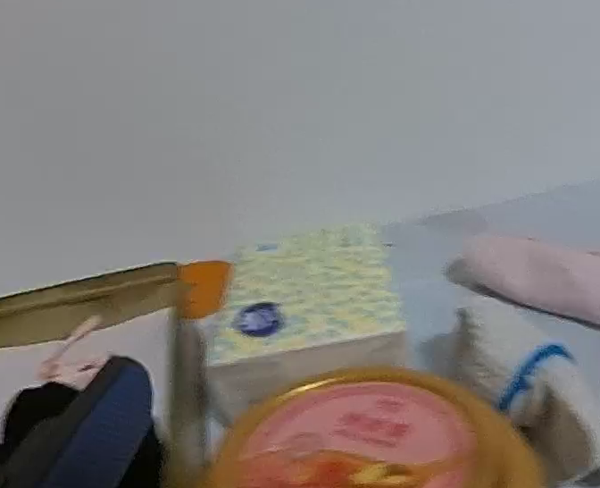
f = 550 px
Please report the distance between the lens and the point at (524, 248). In centimetres, please. Round it. Tell me briefly. Around 33 cm.
So how far away from us is the point at (262, 185) in this picture (centimetres)? Round it. Tell me briefly. 46 cm, roughly.
Depth estimate for the point at (201, 173), please. In centimetres, please. Round it. Tell me briefly. Depth: 45 cm.
How far does the camera sit from the point at (38, 231) (centimetres)? Round it. Tell me briefly. Somewhere near 46 cm.
Please tell me the depth of the point at (317, 95) as seen from the camera. In centimetres, please. Round it. Answer in a sentence. It's 43 cm away.
